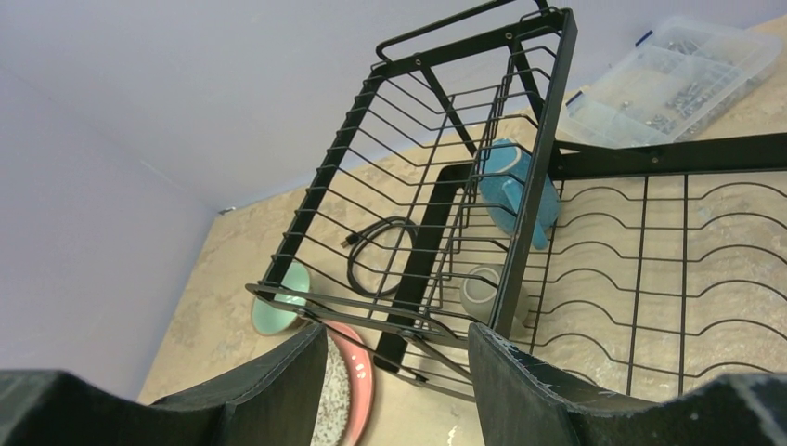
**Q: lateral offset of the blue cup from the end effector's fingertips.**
right: 11.1 cm

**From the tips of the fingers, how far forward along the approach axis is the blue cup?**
25.4 cm

